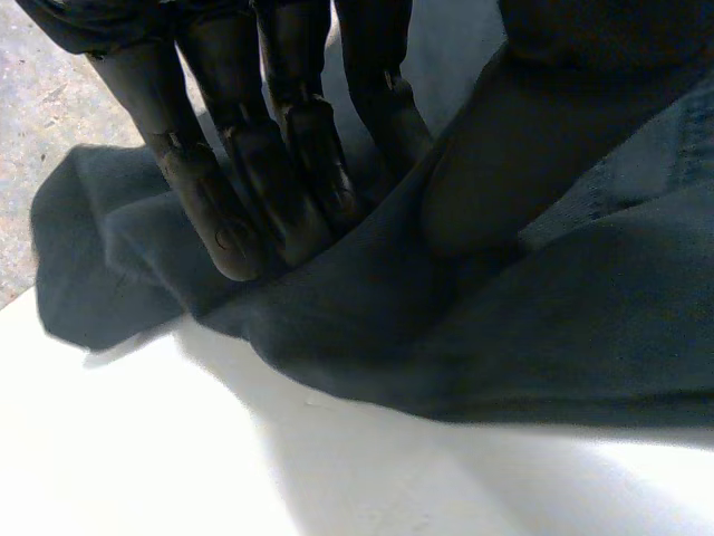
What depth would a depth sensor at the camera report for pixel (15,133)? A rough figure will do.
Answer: 0.46 meters
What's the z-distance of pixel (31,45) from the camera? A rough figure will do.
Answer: 0.46 meters
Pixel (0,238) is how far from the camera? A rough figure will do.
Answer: 0.47 meters
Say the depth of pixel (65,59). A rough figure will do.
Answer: 0.48 meters
